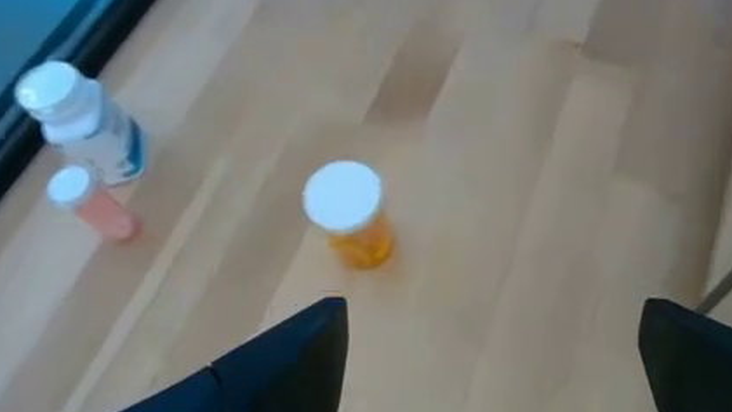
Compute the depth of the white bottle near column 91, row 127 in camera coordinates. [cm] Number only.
37.2

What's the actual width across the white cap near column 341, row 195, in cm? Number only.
4.6

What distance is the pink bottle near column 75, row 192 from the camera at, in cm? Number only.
34.5

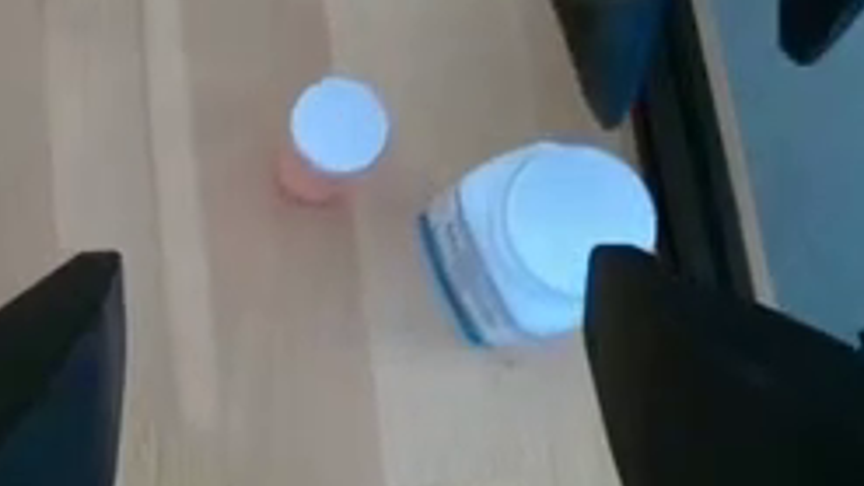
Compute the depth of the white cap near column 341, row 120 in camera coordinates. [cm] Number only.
30.9

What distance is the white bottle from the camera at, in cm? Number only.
28.6

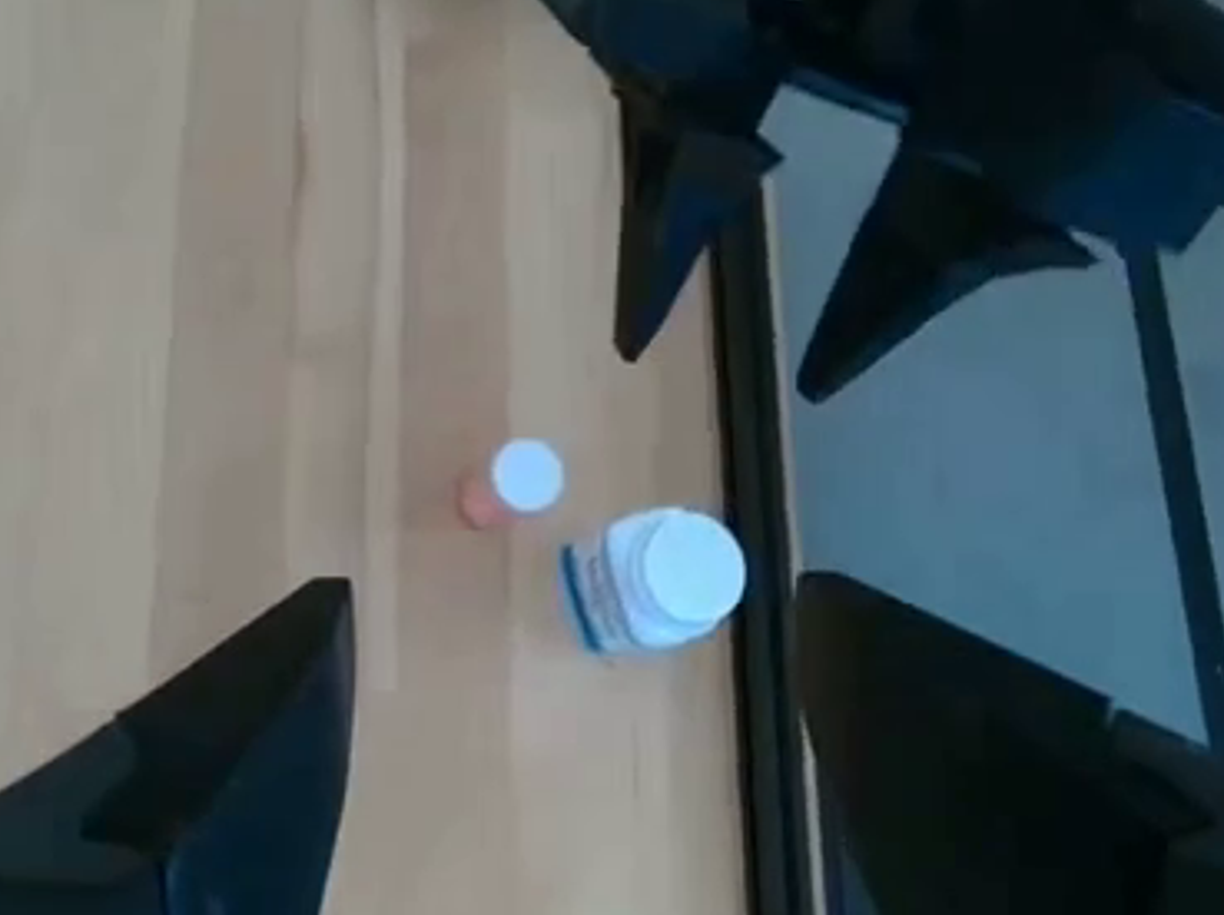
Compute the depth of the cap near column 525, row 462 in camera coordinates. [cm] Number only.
39.4

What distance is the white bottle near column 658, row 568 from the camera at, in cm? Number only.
37.6

